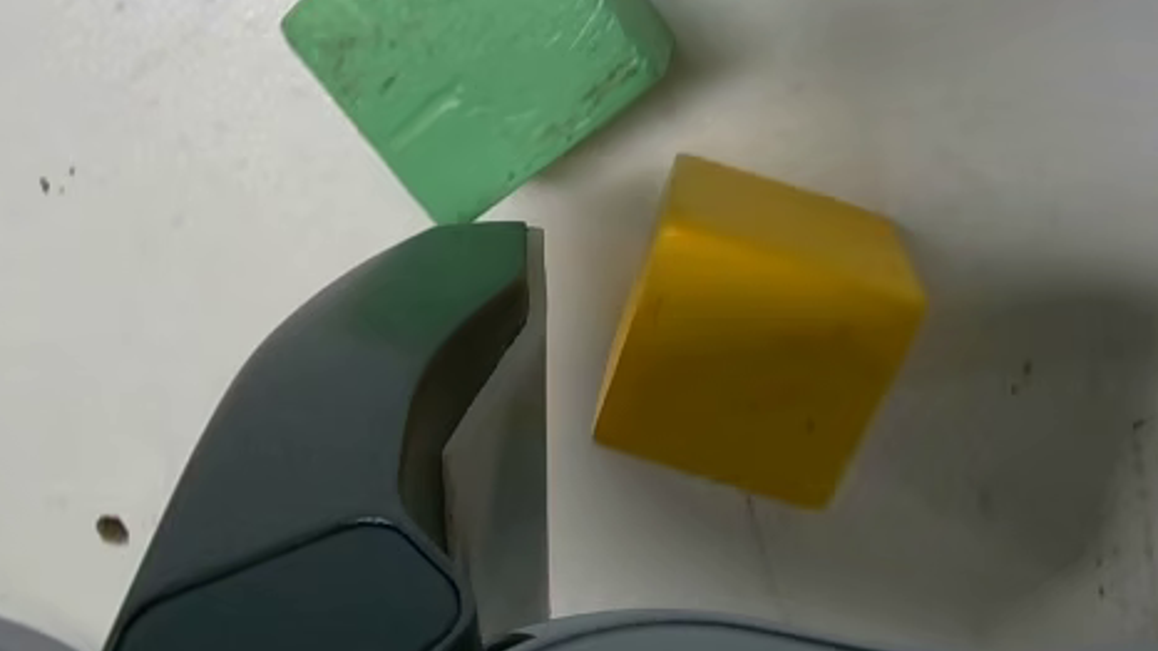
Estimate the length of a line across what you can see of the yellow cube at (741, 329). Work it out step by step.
Physical span ~ 4.0 cm
Endpoints: (632, 293), (893, 380)
Span in pixels = sqrt((893 - 632)**2 + (380 - 293)**2) = 275 px
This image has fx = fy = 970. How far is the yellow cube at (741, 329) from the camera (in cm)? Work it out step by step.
Distance from the camera = focal length * physical span / span in pixels = 970 * 4.0 / 275 = 14.1 cm
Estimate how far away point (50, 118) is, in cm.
19.5
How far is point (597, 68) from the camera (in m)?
0.139
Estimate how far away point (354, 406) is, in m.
0.085
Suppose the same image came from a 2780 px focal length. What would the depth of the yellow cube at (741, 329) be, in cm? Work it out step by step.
Distance from the camera = focal length * physical span / span in pixels = 2780 * 4.0 / 275 = 40.4 cm
